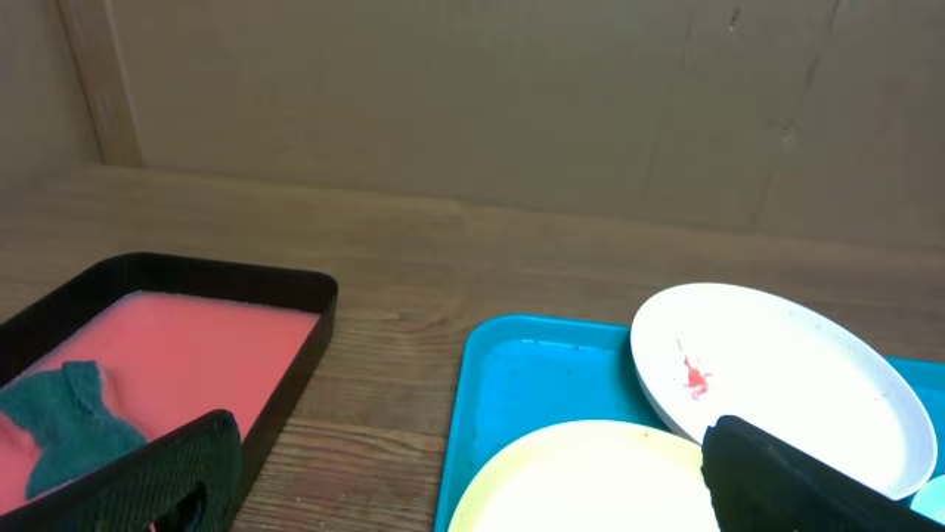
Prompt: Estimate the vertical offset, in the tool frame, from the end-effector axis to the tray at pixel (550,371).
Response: Down by 15.0 cm

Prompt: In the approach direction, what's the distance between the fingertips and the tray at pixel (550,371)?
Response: 21.1 cm

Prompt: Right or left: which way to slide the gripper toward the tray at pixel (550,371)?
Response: Right

